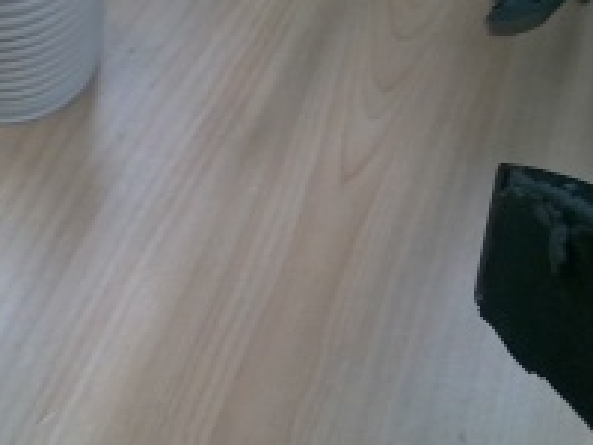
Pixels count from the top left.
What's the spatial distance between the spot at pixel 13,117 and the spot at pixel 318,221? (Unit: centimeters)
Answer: 11.4
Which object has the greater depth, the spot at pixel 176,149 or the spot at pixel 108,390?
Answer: spot at pixel 176,149
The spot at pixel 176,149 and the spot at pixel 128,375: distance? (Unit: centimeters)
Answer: 8.2
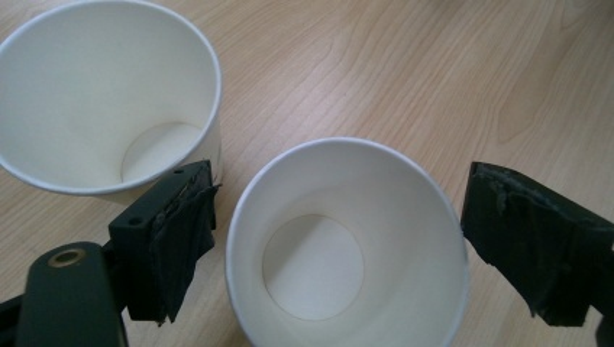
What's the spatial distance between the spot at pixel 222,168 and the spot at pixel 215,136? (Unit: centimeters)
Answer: 6.7
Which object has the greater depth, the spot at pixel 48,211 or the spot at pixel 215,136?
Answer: spot at pixel 48,211
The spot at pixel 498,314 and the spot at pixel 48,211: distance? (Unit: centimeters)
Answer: 23.8
